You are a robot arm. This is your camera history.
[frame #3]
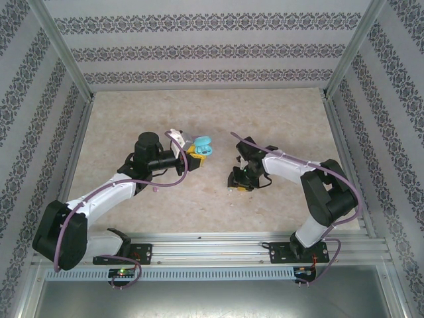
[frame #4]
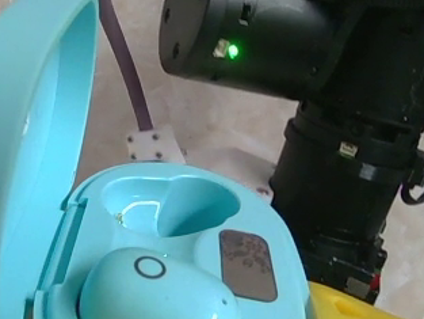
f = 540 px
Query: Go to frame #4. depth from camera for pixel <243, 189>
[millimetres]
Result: The camera is separated from pixel <243, 189> by 103 mm.
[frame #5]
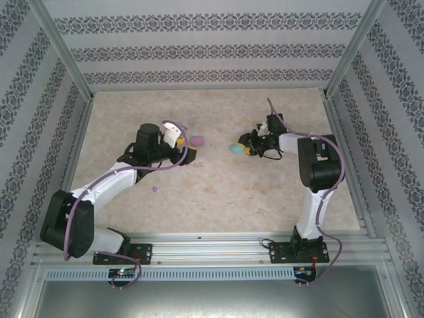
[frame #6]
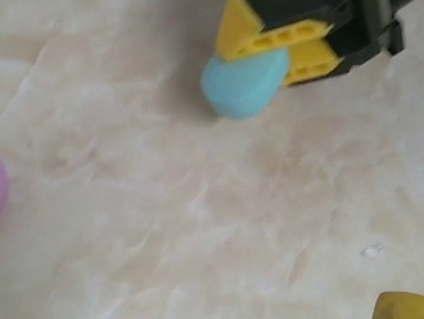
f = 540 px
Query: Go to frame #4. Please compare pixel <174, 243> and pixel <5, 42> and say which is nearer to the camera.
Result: Of pixel <5, 42> and pixel <174, 243>, the one nearer the lens is pixel <5, 42>.
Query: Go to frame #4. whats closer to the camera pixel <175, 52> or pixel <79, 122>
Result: Of pixel <175, 52> and pixel <79, 122>, the camera is closer to pixel <79, 122>.
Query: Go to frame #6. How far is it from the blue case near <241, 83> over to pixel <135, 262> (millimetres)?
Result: Pixel <135, 262> lies at a distance from the blue case near <241, 83> of about 115 mm.
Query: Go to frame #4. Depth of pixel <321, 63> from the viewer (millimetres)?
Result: Measured from the camera, pixel <321, 63> is 205 mm away.
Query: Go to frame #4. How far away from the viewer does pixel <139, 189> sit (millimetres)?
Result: The z-distance from the camera to pixel <139, 189> is 101 mm.
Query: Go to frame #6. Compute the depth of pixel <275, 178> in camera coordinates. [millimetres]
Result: From where the picture was taken, pixel <275, 178> is about 327 mm away.
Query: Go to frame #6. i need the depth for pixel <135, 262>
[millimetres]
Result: Judging by eye, pixel <135, 262> is 276 mm from the camera.
